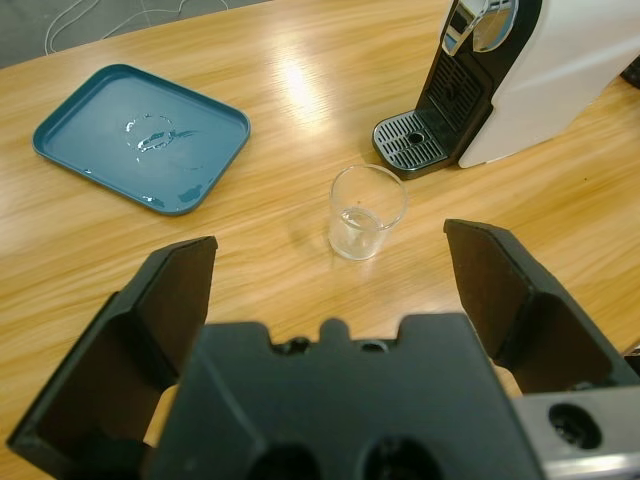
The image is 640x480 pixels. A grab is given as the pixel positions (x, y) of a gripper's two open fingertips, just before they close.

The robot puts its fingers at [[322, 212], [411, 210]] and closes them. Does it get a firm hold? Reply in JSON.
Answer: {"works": true}

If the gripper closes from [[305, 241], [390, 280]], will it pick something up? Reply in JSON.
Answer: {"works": false, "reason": "misses"}

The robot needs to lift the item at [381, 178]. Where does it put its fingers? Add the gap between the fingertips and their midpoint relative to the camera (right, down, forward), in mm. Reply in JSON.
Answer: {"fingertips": [[325, 191], [410, 221]], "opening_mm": 90, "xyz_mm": [41, -54, 299]}

